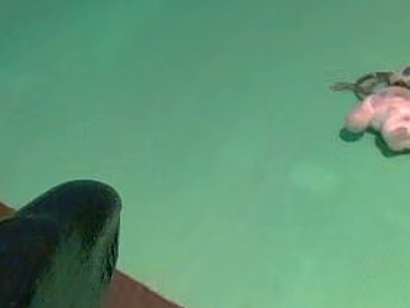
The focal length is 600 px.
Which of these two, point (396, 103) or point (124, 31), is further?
point (124, 31)

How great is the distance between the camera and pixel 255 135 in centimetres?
33.7

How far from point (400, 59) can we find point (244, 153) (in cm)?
11.4

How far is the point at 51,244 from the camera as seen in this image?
0.076 meters

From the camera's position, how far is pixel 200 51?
0.391m

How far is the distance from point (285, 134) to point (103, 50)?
14.8 cm

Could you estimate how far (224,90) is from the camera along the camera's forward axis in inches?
14.33

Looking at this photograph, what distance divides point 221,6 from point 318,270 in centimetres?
21.5

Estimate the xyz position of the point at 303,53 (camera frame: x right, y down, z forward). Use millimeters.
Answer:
(63, -62, 372)

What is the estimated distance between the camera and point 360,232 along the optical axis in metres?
0.285

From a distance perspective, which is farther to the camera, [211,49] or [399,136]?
[211,49]

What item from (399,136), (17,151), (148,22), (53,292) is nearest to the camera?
(53,292)

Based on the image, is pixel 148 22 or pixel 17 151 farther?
pixel 148 22

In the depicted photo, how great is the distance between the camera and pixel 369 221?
28.7 cm

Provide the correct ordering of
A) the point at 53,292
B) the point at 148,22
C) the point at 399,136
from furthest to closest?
the point at 148,22, the point at 399,136, the point at 53,292

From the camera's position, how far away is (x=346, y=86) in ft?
1.138

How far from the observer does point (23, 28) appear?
0.442 meters

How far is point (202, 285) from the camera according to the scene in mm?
283

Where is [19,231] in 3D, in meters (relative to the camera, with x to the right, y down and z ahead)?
(-0.023, 0.010, 0.079)

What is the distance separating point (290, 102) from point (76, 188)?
262mm

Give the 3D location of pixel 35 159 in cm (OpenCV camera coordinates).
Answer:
(-9.6, 0.4, 35.6)

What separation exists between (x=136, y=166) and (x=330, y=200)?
0.110m

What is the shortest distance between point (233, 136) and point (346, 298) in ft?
0.378
